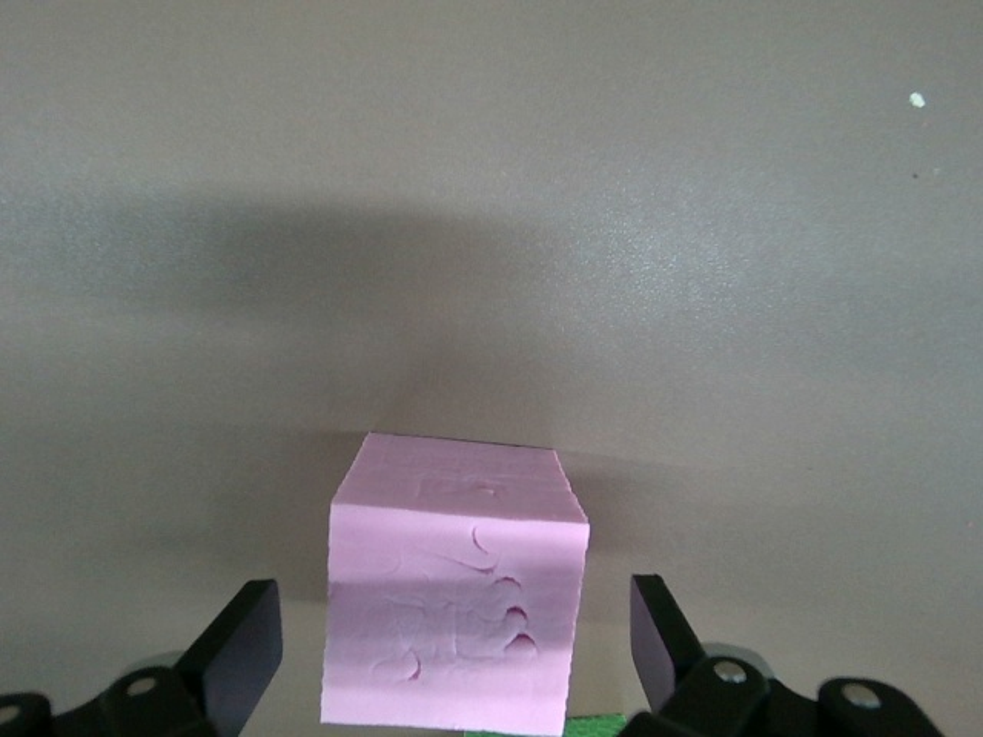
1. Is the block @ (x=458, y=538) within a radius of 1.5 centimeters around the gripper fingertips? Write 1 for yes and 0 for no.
0
